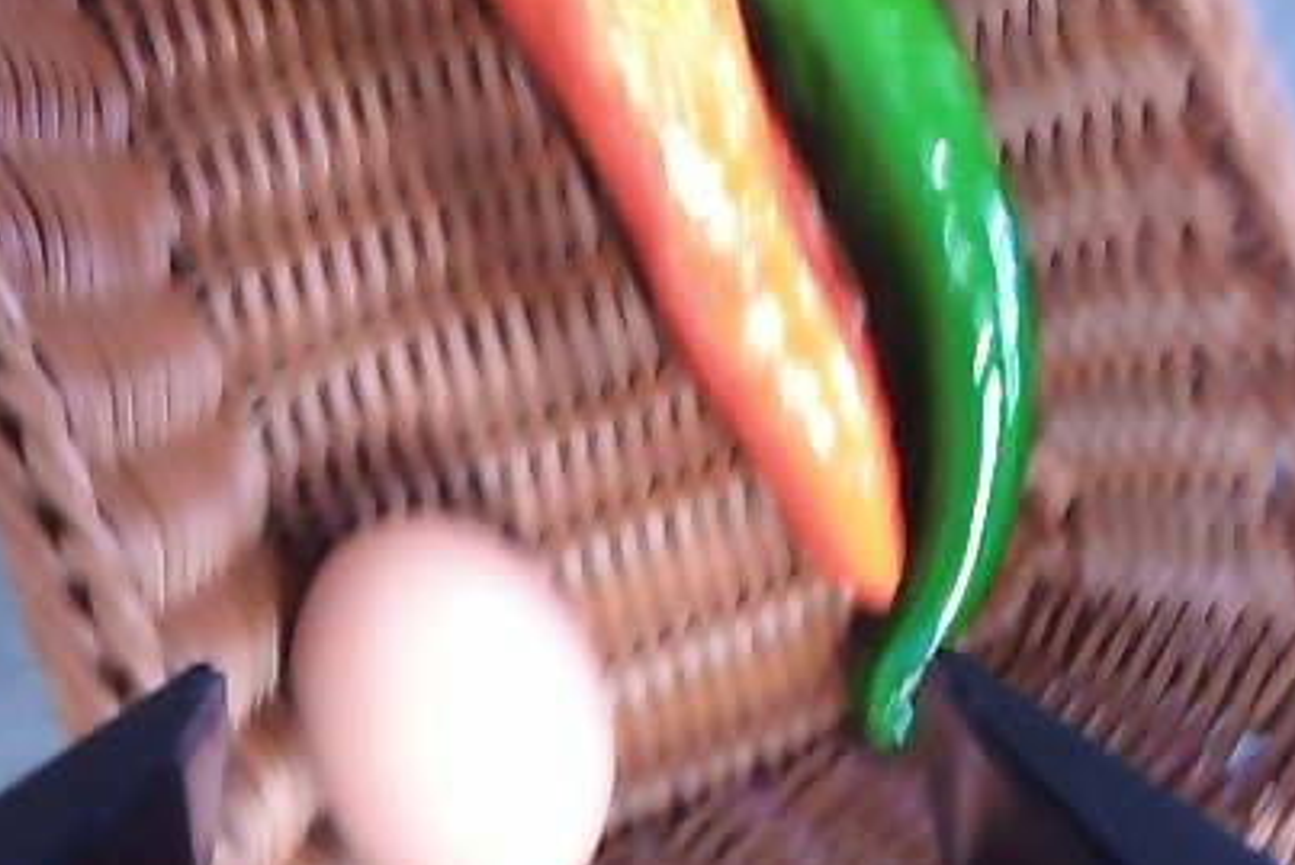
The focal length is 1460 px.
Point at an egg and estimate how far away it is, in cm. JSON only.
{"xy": [451, 699], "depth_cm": 20.1}
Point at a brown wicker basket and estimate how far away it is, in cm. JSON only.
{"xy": [252, 249], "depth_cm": 23.4}
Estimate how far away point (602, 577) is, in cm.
24.3
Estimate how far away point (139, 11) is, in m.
0.232
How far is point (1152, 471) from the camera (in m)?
0.250
